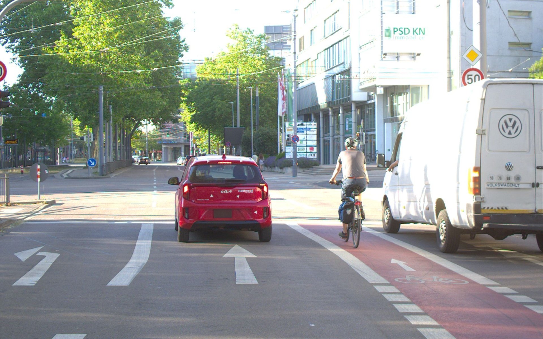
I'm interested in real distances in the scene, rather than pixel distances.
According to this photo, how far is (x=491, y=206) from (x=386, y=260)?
1.72m

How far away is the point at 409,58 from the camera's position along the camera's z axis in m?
78.0

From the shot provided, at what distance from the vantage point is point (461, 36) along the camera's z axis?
7547cm

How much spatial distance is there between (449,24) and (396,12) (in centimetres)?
444

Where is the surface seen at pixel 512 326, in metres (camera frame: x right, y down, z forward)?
(2.22, 1.45, 8.83)

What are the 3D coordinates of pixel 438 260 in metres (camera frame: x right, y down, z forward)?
(2.49, 1.39, 14.26)

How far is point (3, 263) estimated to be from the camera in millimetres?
13178

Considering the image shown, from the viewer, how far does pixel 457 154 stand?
14814 mm

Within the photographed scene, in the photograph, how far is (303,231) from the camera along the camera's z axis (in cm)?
1910

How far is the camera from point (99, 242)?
16581mm

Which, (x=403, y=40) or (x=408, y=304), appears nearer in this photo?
(x=408, y=304)

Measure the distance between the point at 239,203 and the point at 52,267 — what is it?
420 cm

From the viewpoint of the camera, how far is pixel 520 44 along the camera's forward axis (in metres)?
74.7

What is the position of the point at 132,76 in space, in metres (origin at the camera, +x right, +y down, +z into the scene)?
(-10.48, -6.77, 74.00)

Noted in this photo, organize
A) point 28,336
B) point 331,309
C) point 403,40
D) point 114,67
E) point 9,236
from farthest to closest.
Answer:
point 403,40 > point 114,67 > point 9,236 > point 331,309 > point 28,336

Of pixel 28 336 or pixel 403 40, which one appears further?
pixel 403 40

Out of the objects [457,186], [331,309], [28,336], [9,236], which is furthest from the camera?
[9,236]

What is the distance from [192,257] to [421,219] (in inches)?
183

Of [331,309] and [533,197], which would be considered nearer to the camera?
[331,309]

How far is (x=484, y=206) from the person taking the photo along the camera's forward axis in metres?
13.7

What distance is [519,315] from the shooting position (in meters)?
9.40

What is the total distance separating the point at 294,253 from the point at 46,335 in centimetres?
717

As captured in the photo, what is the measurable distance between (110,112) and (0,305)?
6409cm
